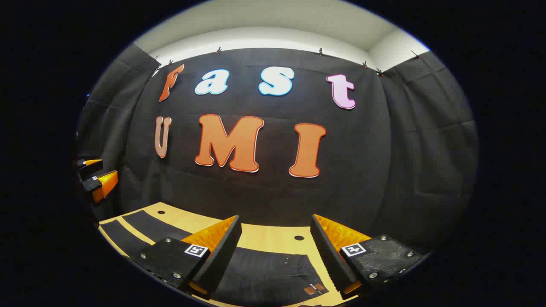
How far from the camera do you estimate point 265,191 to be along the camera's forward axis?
2.204 feet

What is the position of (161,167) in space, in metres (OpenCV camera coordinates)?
(-0.738, 0.082, 0.674)

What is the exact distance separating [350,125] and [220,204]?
884 millimetres

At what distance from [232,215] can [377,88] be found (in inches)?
54.42

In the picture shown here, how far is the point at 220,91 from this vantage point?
0.638 meters

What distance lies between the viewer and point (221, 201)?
2.233ft

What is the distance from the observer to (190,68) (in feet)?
2.097

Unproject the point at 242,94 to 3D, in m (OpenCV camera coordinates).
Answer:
(-0.166, -0.375, 0.637)

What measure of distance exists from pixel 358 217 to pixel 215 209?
2.947 feet

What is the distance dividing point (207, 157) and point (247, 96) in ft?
1.348

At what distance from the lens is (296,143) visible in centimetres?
65.6

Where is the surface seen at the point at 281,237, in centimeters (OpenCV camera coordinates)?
(3.7, 46.2, 58.0)

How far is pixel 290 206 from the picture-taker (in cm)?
68.6

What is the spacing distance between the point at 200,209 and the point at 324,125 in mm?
909

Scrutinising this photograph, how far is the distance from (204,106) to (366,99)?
38.60 inches

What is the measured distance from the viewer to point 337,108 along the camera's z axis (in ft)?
2.151

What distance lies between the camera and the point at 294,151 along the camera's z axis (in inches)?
25.91

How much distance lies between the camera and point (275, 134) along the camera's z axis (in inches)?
25.57
